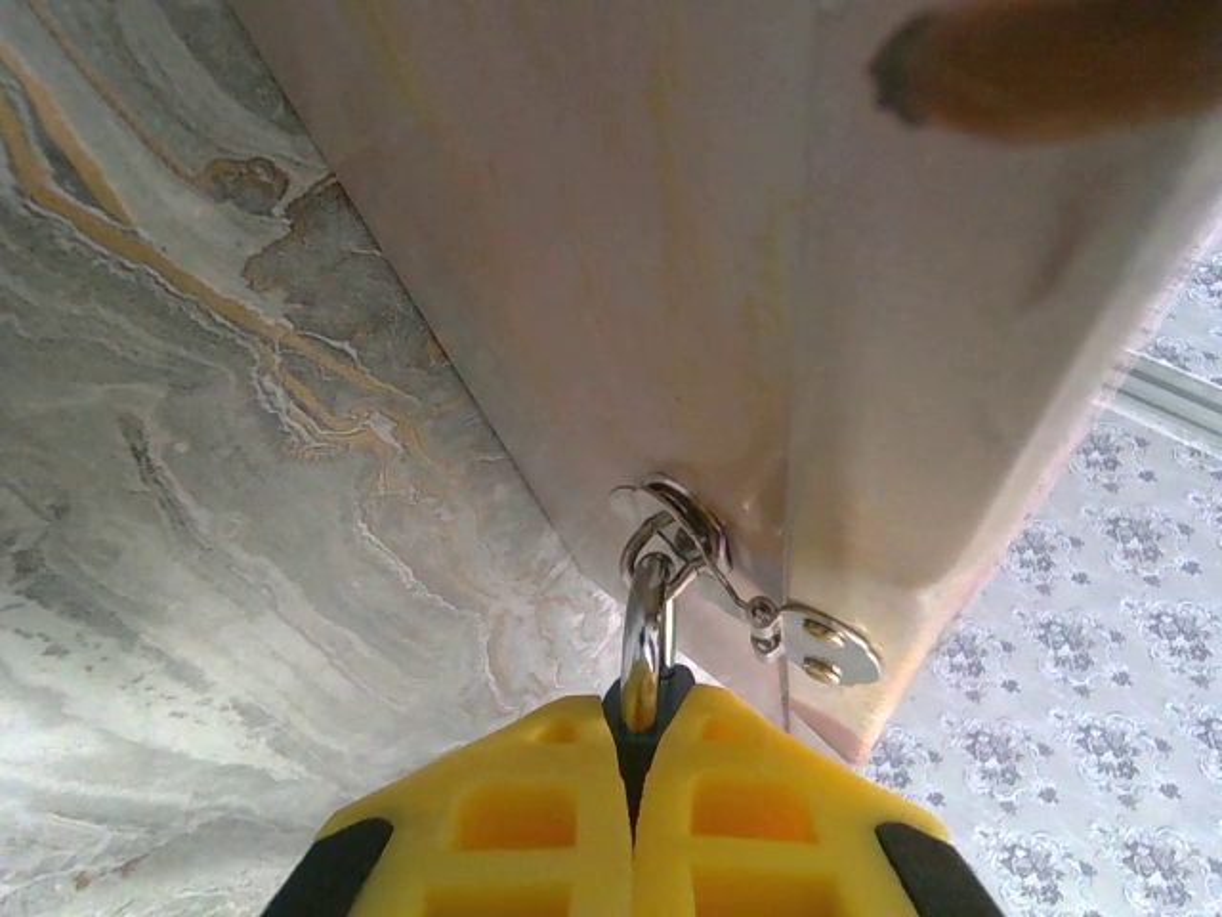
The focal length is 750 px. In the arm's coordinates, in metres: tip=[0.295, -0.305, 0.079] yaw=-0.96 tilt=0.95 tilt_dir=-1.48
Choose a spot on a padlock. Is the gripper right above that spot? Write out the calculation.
Padlock: at (650, 705)
Where the gripper would land: (325, 485)
Gap right in the image: about 0.001 m
Gap up in the image: about 0.012 m (measured parallel to the ground, though from here the point appears below the landing spot)
Image right, in the arm's axes = (cos(yaw), sin(yaw)) = (cos(-0.96), sin(-0.96)) = (0.574, -0.819)
Image up, in the arm's axes = (-sin(yaw), cos(yaw)) = (0.819, 0.574)
Move = gap right * image right + gap up * image up = 0.001 * (0.574, -0.819) + 0.012 * (0.819, 0.574) = (0.010, 0.006) m
Goal = tip + move = (0.295, -0.305) + (0.010, 0.006) = (0.305, -0.299) m
Length of the move = sqrt(0.010^2 + 0.006^2) = 0.012 m
Lined up (within 0.02 m)? 0.012 < 0.02, so yes
